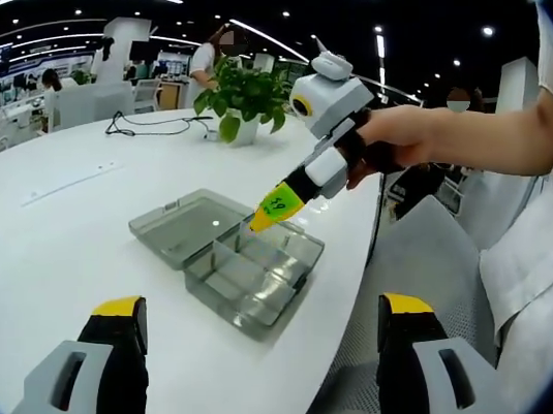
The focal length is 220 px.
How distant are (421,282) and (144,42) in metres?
4.141

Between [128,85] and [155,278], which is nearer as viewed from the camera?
[155,278]

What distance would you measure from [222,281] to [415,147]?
27.4cm

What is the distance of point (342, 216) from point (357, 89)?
337 millimetres

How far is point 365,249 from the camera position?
39.5cm

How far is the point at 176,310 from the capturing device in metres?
0.206

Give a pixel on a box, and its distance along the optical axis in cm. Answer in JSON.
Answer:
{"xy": [250, 272], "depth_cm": 28.7}

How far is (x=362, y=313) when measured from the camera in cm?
27.3

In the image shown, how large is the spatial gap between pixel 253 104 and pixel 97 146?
21.09 inches

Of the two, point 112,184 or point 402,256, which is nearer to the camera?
point 402,256

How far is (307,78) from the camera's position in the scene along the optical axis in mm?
192

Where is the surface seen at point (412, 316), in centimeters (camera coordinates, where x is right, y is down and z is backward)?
(6.4, 5.0, -7.6)

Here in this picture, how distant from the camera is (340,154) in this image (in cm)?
17.9

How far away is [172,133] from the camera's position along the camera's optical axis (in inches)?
28.09

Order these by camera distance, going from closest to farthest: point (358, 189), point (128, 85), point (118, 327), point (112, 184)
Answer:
point (118, 327), point (112, 184), point (358, 189), point (128, 85)

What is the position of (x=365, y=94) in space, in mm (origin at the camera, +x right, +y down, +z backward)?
(92, -113, -187)

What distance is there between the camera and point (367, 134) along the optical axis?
0.181 metres

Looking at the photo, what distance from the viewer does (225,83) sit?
0.632 metres
